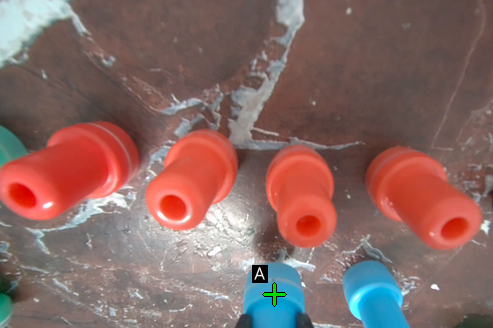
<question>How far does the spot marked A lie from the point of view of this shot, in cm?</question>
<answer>Around 9.2 centimetres.</answer>
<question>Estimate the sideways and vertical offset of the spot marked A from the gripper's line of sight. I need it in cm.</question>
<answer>Needs 0.0 centimetres to the left and 1.4 centimetres up to point at the spot marked A.</answer>
